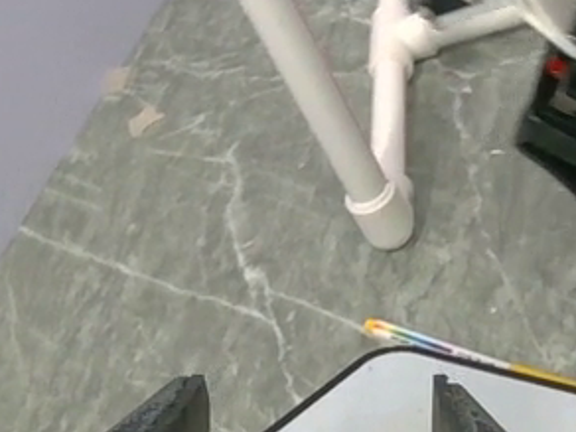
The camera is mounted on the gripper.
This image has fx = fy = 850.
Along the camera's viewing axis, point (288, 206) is 63 centimetres out.
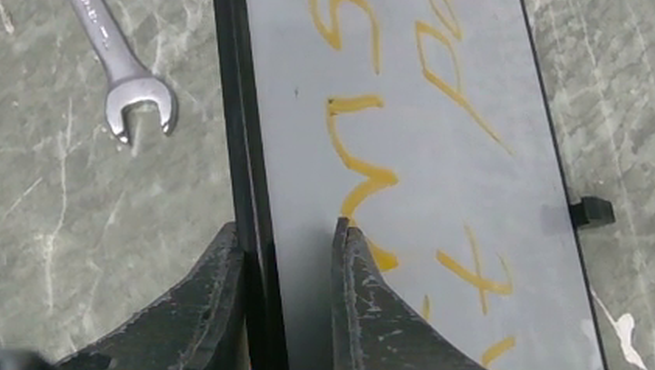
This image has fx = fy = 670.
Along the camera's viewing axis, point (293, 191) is 14 centimetres out.
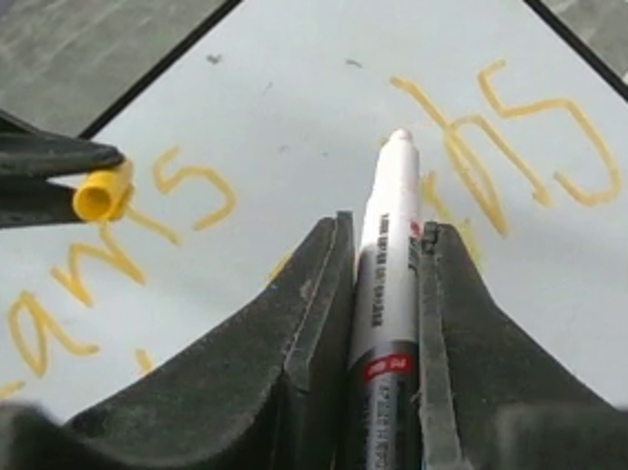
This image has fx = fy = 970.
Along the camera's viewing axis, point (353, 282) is 13 centimetres out.
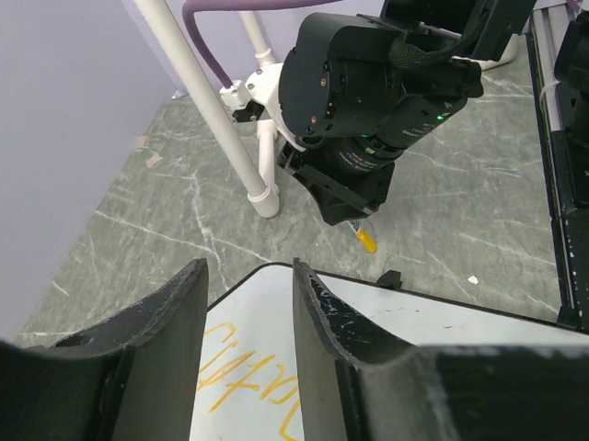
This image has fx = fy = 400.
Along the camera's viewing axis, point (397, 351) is 7 centimetres out.
